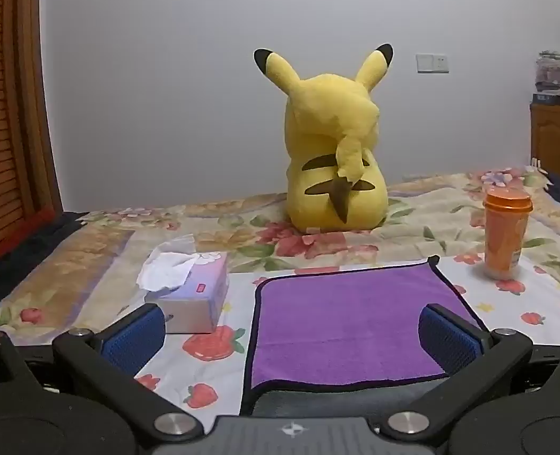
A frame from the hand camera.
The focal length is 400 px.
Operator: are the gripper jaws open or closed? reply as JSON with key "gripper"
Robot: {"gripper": "open"}
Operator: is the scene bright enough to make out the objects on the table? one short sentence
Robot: Yes, it's evenly lit and the objects on the table are easy to make out.
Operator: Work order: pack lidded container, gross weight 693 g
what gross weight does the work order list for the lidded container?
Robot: 693 g
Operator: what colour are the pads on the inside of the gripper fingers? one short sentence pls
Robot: The pads are blue.
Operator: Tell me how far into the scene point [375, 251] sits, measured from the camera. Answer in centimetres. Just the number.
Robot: 75.3
